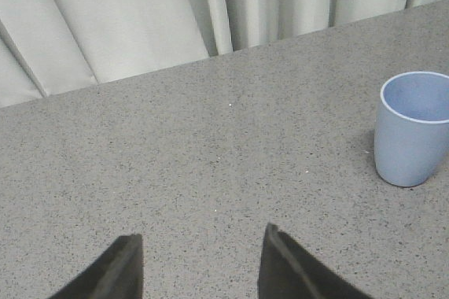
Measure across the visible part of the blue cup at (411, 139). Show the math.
Physical span ≈ 12.0 cm
Edge pixels: (411, 71), (411, 186)
Span in the image = 186 - 71 = 115 px
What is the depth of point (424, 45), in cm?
59.0
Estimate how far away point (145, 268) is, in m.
0.407
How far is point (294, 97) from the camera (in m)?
0.557
